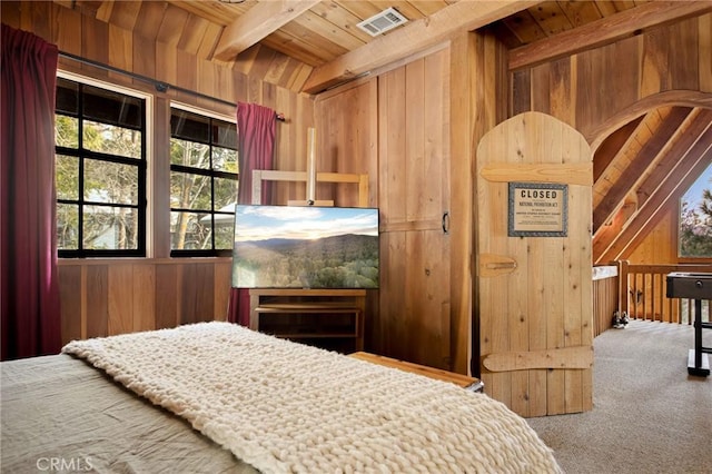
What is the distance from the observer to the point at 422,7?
2791mm

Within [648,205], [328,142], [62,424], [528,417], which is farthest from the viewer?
[648,205]

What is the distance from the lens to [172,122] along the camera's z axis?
3.19 meters

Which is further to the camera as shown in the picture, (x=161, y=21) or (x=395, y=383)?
(x=161, y=21)

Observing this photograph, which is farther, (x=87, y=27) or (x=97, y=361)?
(x=87, y=27)

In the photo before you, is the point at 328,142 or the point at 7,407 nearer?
the point at 7,407

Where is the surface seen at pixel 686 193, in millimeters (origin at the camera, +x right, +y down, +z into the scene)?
(4904, -651, 5891)

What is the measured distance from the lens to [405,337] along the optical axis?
10.5 ft

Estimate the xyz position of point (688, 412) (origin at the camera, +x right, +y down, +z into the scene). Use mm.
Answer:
(2072, 1093, 2480)

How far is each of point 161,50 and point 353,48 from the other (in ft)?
4.97

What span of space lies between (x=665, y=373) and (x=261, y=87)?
13.8ft

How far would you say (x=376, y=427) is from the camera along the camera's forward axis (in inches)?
29.2

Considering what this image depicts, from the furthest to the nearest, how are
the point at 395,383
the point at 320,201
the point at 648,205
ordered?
the point at 648,205 → the point at 320,201 → the point at 395,383

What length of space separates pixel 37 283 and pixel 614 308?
6.17 m

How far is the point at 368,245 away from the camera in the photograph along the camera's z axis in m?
3.02

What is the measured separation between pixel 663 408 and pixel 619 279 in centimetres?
329

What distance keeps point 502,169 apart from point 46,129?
2843mm

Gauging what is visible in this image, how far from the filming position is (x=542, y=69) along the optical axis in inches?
120

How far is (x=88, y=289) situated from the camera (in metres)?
2.64

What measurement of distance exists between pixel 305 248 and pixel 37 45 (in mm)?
2034

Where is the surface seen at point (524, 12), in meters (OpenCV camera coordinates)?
(1.17, -1.56, 2.77)

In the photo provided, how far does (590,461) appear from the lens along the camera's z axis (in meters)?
1.94

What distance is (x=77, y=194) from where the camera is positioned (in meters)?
2.72
